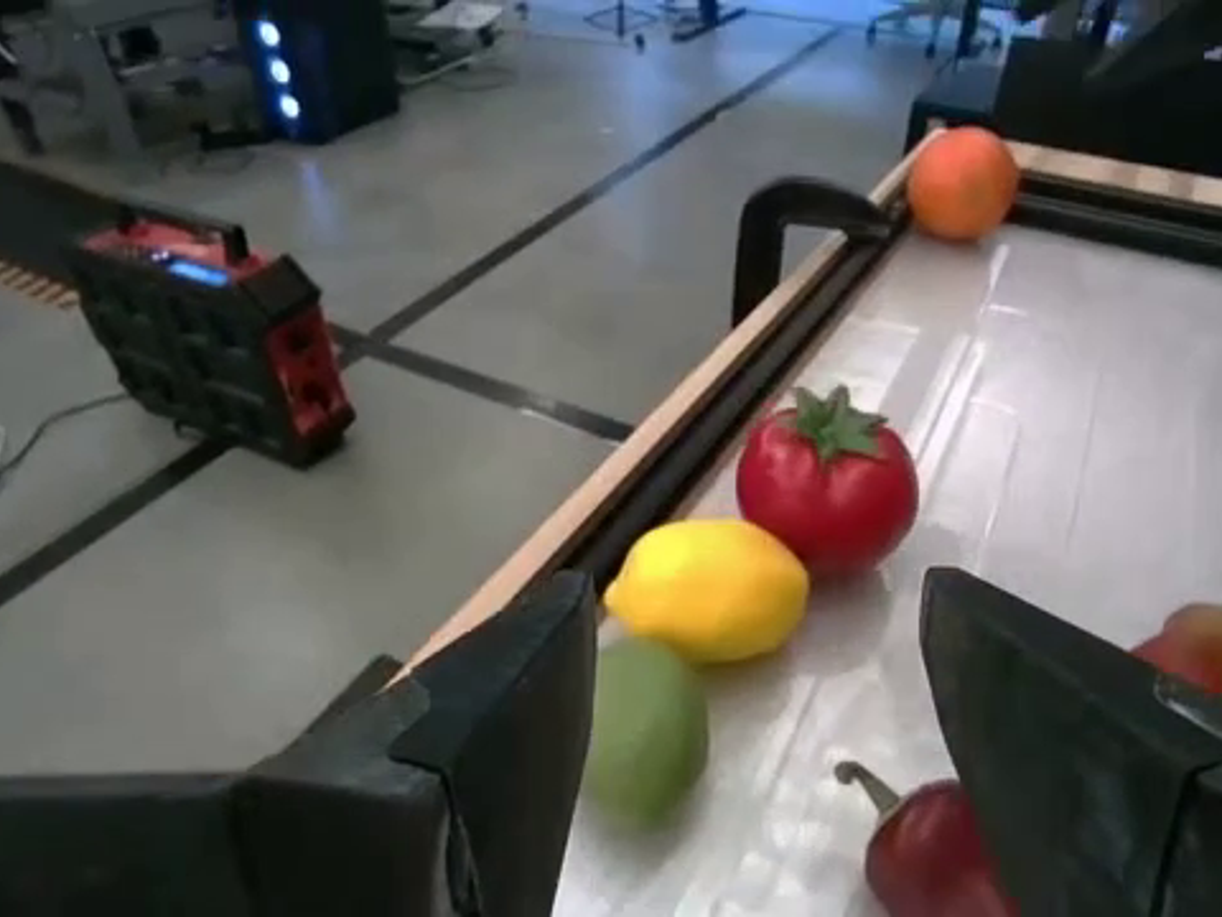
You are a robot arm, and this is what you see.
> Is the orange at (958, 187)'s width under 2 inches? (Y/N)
N.
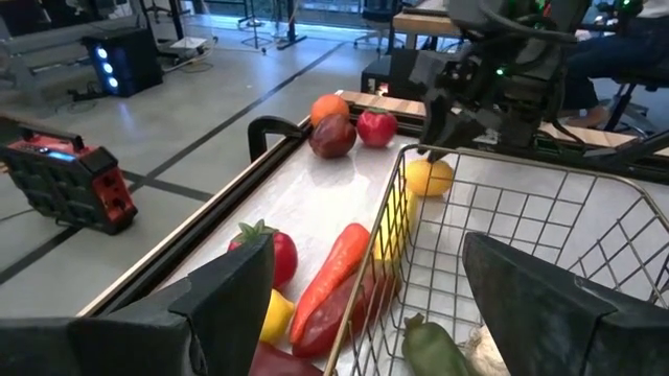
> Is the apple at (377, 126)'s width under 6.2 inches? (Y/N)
Y.
